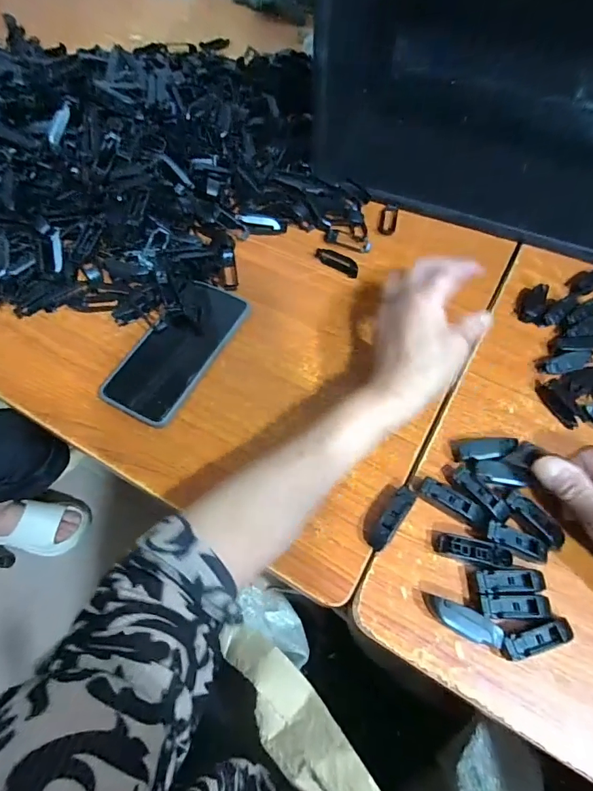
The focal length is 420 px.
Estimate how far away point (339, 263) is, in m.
0.482
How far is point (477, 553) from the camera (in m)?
0.331
